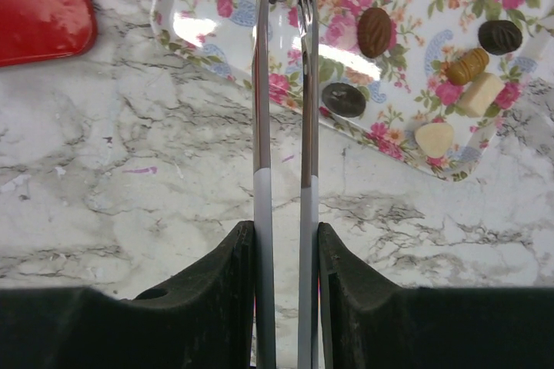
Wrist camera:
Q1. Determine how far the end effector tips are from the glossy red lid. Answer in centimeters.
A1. About 23.4 centimetres

